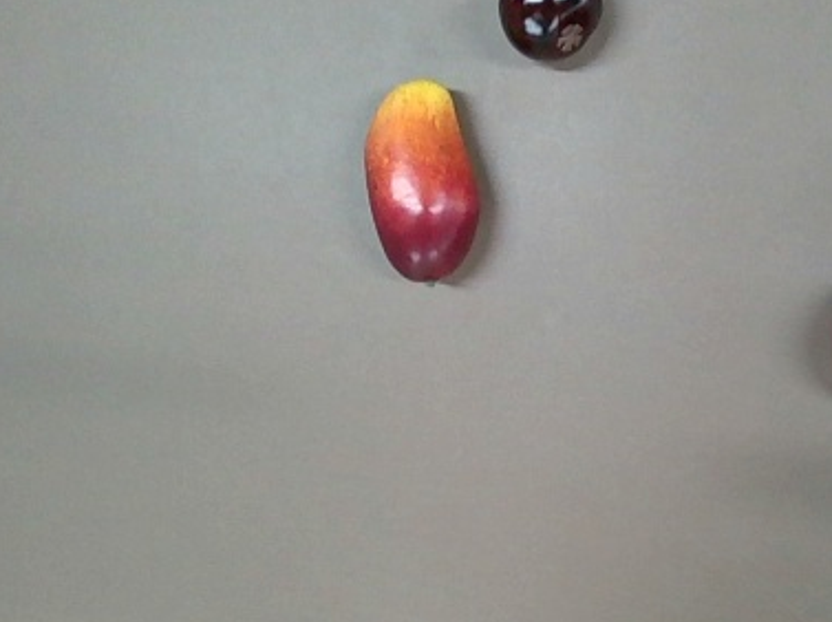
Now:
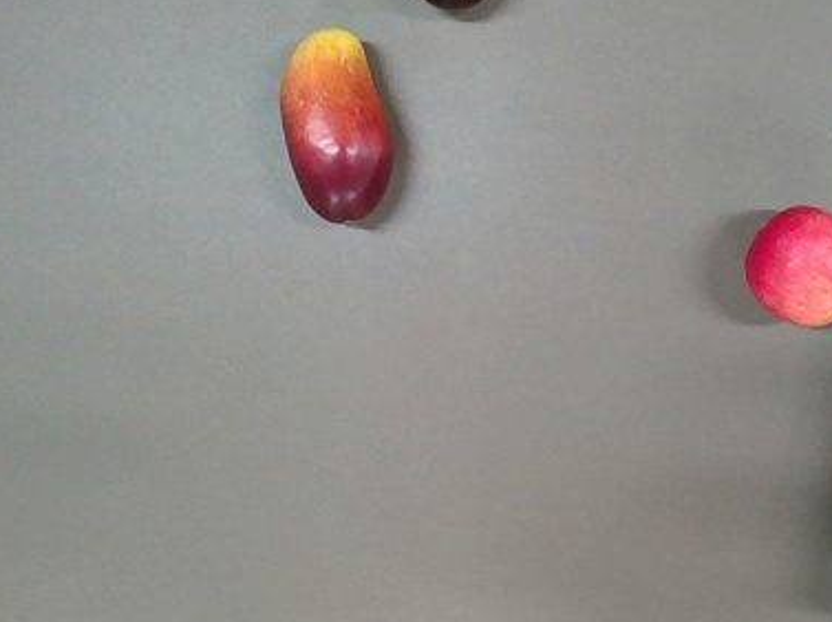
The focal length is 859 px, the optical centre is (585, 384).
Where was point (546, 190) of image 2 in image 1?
[638, 251]
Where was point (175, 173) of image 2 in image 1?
[258, 220]
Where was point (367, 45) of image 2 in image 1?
[456, 95]
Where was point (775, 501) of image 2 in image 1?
out of view
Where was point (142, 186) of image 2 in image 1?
[226, 232]
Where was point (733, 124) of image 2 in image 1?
out of view
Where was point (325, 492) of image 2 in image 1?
[396, 551]
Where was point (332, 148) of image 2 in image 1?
[415, 207]
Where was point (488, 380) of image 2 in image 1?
[569, 447]
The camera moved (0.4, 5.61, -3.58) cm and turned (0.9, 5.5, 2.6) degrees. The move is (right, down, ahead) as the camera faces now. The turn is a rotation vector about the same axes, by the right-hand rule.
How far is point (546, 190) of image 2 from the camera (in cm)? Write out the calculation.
In image 1: (638, 251)
Lens distortion: small
Corrected for the turn = (638, 251) rotated by (-0.9, -5.5, -2.6) degrees = (550, 265)
Shift in y = 265 - 190 = 75 px
Pixels from centre = 265 - 384 = -119 px
Depth = (focal length × move down - pixels from centre × move ahead) / shift = (859 × 5.61 - (-119) × (-3.58)) / 75 = (4818.99 - 426.02) / 75 = 4392.97 / 75 = 58.6 cm
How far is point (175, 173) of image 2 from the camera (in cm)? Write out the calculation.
In image 1: (258, 220)
Lens distortion: small
Corrected for the turn = (258, 220) rotated by (-0.9, -5.5, -2.6) degrees = (154, 245)
Shift in y = 245 - 173 = 72 px
Pixels from centre = 245 - 384 = -139 px
Depth = (focal length × move down - pixels from centre × move ahead) / shift = (859 × 5.61 - (-139) × (-3.58)) / 72 = (4818.99 - 497.62) / 72 = 4321.37 / 72 = 60.0 cm
